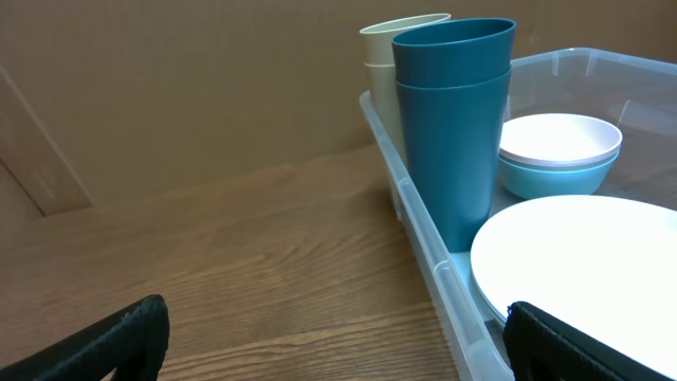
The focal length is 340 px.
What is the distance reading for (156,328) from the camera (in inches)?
3.49

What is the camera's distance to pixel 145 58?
0.52 metres

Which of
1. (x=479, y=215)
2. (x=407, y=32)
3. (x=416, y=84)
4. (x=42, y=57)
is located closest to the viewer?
(x=416, y=84)

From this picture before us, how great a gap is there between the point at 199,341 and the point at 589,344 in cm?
32.3

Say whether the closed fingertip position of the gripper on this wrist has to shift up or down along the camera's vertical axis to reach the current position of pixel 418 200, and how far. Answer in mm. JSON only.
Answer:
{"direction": "up", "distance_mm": 29}

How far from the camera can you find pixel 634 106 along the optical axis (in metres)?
0.35

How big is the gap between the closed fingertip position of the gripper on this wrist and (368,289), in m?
0.24

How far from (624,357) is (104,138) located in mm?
697

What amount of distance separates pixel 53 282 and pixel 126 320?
502 mm

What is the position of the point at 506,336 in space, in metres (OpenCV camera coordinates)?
(0.047, 0.041, 0.096)

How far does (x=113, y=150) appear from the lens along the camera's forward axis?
0.59m

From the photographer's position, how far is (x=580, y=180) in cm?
33.3

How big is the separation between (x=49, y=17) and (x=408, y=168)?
1.824ft

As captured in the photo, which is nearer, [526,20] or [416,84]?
[416,84]

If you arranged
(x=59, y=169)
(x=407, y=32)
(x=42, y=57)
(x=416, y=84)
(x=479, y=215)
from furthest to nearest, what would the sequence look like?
1. (x=59, y=169)
2. (x=42, y=57)
3. (x=479, y=215)
4. (x=407, y=32)
5. (x=416, y=84)

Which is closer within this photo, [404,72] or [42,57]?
[404,72]

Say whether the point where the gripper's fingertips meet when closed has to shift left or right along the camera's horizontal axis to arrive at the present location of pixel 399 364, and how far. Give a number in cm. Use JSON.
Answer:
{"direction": "right", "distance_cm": 4.6}

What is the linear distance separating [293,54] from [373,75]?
0.24 meters

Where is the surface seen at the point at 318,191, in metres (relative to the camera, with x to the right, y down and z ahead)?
(-0.031, -0.001, 0.512)

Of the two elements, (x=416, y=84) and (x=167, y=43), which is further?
(x=167, y=43)

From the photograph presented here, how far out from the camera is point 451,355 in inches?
10.08

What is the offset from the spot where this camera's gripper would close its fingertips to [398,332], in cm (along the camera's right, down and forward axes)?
(4.9, 8.2, 18.6)

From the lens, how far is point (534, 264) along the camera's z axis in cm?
28.0

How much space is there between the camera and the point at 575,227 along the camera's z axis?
11.86 inches

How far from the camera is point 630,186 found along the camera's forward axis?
0.37 metres

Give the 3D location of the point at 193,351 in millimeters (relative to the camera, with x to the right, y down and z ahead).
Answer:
(-131, 143, 305)

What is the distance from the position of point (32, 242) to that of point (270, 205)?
409 mm
